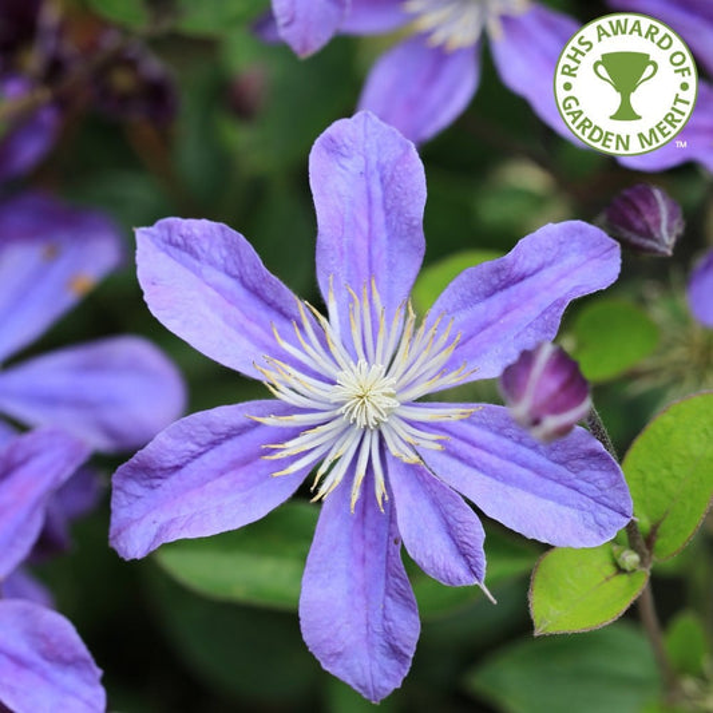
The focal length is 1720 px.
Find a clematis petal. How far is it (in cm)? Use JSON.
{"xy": [359, 594], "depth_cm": 27.3}
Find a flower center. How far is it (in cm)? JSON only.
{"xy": [360, 389], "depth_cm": 27.6}
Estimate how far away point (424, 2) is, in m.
0.340
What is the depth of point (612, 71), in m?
0.300
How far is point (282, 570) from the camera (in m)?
0.305
